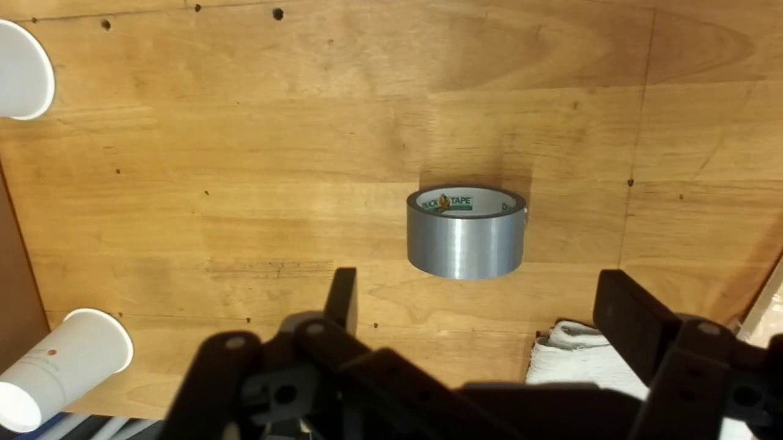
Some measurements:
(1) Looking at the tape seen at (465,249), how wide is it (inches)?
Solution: Best guess: 3.5 inches.
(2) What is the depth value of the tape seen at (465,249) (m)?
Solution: 0.326 metres from the camera.
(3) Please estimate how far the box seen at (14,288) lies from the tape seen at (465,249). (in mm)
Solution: Best guess: 495 millimetres.
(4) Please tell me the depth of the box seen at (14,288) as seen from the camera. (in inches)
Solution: It's roughly 19.3 inches from the lens.
